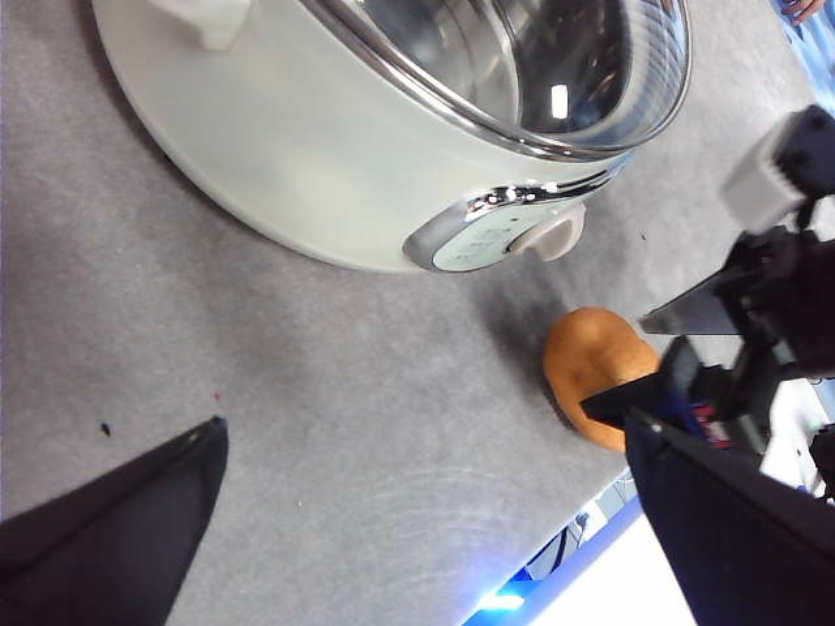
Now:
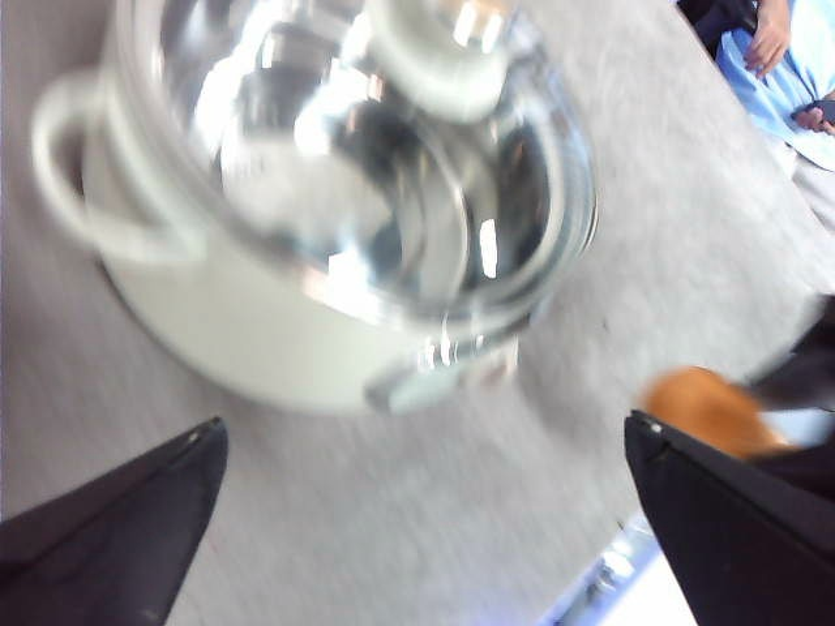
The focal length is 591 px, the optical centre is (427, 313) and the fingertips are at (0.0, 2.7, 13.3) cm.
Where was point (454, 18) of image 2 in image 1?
out of view
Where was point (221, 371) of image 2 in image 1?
[245, 211]
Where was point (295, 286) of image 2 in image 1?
[357, 50]
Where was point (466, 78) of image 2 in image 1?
out of view
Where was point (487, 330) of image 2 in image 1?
[560, 176]
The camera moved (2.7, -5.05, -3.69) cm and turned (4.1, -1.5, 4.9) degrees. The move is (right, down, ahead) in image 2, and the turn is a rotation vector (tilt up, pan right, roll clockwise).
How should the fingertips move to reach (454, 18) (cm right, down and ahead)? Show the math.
Match in image 1: out of view, so can't triangulate
Estimated depth ~ 22.6 cm
Right of the camera = (x - centre x) * depth / focal length = (454 - 427) * 22.6 / 591 = 1.0 cm
Down from the camera = (y - centre y) * depth / focal length = (18 - 313) * 22.6 / 591 = -11.3 cm
From the fingertips = (right, down, depth) - fingertips = (1.0, -11.3, 22.6) - (0.0, 2.7, 13.3) = (1.0, -14.0, 9.3) cm
Between the fingers? no
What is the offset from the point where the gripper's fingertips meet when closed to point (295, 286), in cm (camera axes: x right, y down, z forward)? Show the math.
Match in image 1: (357, 50)
Lens distortion: small
With the camera's turn undone = (357, 50) rotated by (-4.1, 1.5, -4.9) degrees = (355, 106)
Shift in y = 106 - 286 = -180 px
Pixels from centre = 106 - 313 = -207 px
Depth = (focal length * move down - pixels from centre * move ahead) / shift = (591 * (-5.05) - (-207) * (-3.69)) / (-180) = (-2984.55 - 763.83) / (-180) = -3748.38 / (-180) = 20.8 cm
Right of the camera = (x - centre x) * depth / focal length = (295 - 427) * 20.8 / 591 = -4.6 cm
Down from the camera = (y - centre y) * depth / focal length = (286 - 313) * 20.8 / 591 = -1.0 cm
From the fingertips = (right, down, depth) - fingertips = (-4.6, -1.0, 20.8) - (0.0, 2.7, 13.3) = (-4.6, -3.7, 7.5) cm
Between the fingers? no
